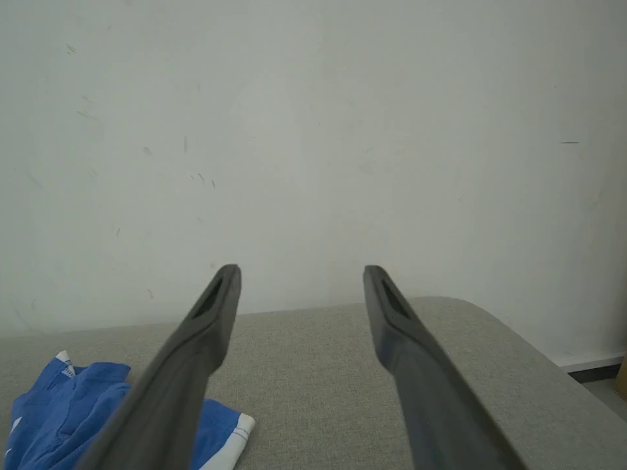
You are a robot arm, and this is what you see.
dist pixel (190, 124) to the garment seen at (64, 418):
39.9 centimetres
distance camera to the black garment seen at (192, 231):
not in view
